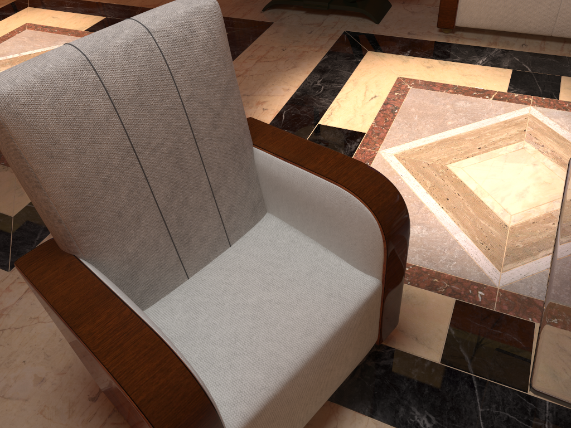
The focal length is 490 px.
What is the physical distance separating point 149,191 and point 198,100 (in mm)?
237

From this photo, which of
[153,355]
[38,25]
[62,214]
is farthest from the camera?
[38,25]

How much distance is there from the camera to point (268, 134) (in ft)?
4.51

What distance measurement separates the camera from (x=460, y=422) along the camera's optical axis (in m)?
1.32

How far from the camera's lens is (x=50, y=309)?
1.01 m

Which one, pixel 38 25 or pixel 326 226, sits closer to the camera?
pixel 326 226

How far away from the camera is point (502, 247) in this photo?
1749 millimetres

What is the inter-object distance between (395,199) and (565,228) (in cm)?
40

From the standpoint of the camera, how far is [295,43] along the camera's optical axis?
3.08 m

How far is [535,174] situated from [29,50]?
124 inches

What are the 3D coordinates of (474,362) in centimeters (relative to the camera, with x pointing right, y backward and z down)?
(55, -144, 49)

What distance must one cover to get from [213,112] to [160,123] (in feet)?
0.48

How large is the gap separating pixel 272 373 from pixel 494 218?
117 cm

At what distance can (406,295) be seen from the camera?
1.63 m

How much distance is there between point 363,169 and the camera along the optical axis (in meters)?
1.20

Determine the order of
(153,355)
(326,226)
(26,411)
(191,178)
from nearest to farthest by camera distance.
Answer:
1. (153,355)
2. (191,178)
3. (326,226)
4. (26,411)

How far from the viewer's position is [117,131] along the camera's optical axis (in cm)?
101

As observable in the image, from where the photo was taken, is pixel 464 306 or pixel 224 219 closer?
pixel 224 219

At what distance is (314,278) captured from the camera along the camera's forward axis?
124 centimetres

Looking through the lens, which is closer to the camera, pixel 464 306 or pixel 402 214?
pixel 402 214

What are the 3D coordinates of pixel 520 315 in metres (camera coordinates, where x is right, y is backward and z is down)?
(0.73, -1.54, 0.38)

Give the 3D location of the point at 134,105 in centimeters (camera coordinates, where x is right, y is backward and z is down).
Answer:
(-31, -102, -18)

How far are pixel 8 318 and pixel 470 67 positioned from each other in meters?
2.46
